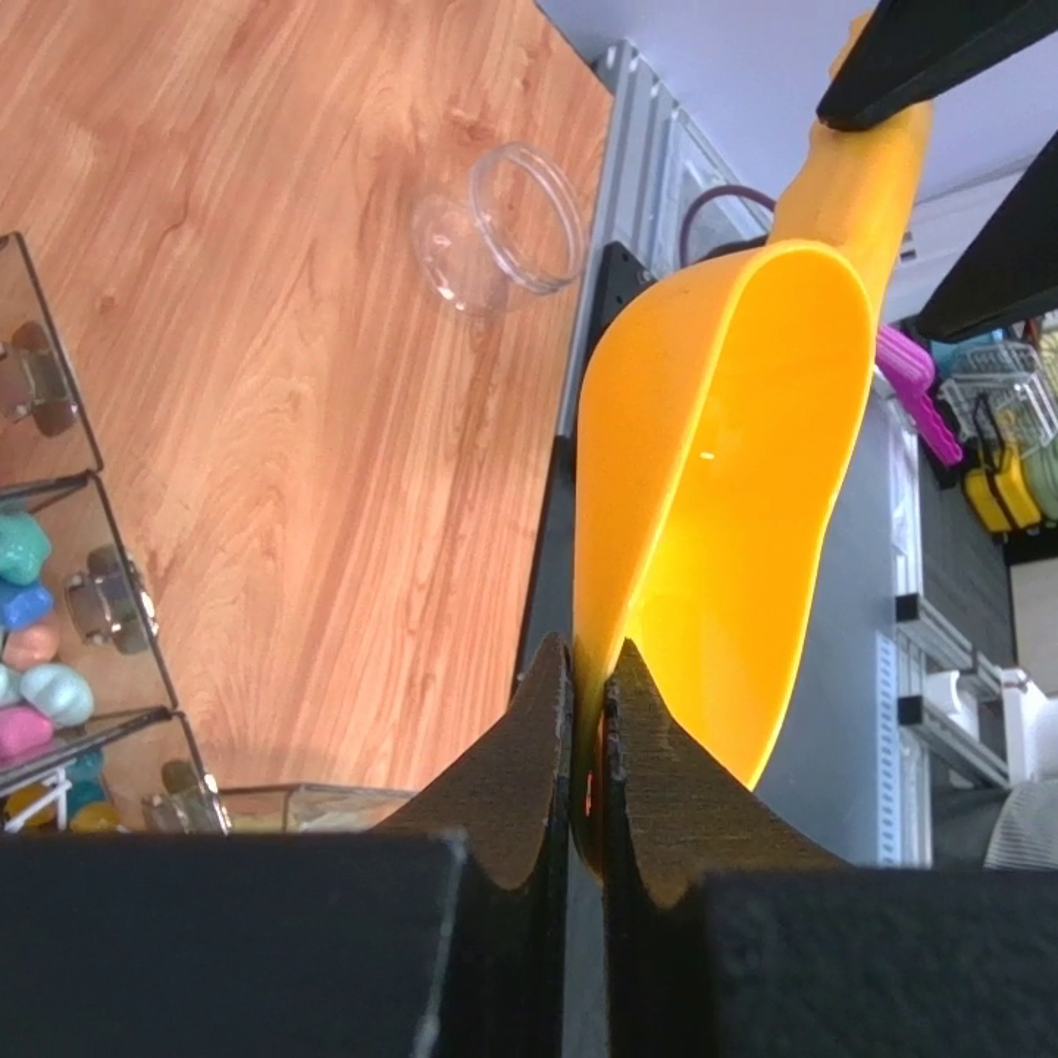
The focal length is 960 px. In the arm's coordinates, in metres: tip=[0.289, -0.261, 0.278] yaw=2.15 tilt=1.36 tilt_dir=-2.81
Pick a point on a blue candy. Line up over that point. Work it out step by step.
Blue candy: pixel (11, 604)
Where the gripper would land: (43, 770)
Error right in the image ≈ -0.012 m
Error up in the image ≈ 0.052 m
Image right, in the arm's axes = (cos(yaw), sin(yaw)) = (cos(2.15), sin(2.15)) = (-0.547, 0.837)
Image up, in the arm's axes = (-sin(yaw), cos(yaw)) = (-0.837, -0.547)
Move = error right × image right + error up × image up = -0.012 × (-0.547, 0.837) + 0.052 × (-0.837, -0.547) = (-0.037, -0.038) m
New position = tip + move = (0.289, -0.261) + (-0.037, -0.038) = (0.252, -0.299) m
Length of the move = √((-0.037)² + (-0.038)²) = 0.053 m
Lined up before the move (within 0.02 m)? 0.053 ≥ 0.02, so no
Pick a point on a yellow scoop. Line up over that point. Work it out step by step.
Yellow scoop: pixel (729, 501)
Where the gripper would land: (43, 770)
Error right in the image ≈ 0.045 m
Error up in the image ≈ 0.043 m
Image right, in the arm's axes = (cos(yaw), sin(yaw)) = (cos(2.15), sin(2.15)) = (-0.547, 0.837)
Image up, in the arm's axes = (-sin(yaw), cos(yaw)) = (-0.837, -0.547)
Move = error right × image right + error up × image up = 0.045 × (-0.547, 0.837) + 0.043 × (-0.837, -0.547) = (-0.061, 0.014) m
New position = tip + move = (0.289, -0.261) + (-0.061, 0.014) = (0.228, -0.247) m
Length of the move = √((-0.061)² + 0.014²) = 0.063 m
Lined up before the move (within 0.02 m)? 0.063 ≥ 0.02, so no
